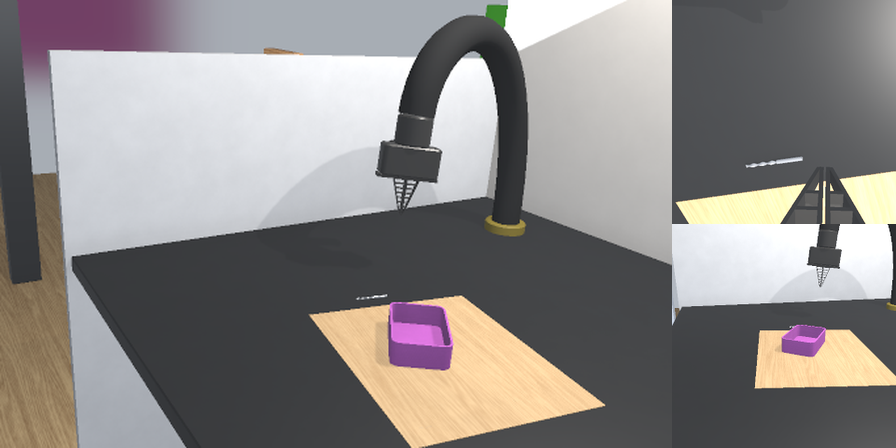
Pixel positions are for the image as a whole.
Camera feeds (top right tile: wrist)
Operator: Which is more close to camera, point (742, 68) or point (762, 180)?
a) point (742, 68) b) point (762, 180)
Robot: a
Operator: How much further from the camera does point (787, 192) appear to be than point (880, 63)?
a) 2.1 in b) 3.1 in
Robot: b
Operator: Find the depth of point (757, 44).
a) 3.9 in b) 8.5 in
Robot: b
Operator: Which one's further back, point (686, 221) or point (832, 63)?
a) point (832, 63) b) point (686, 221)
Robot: b
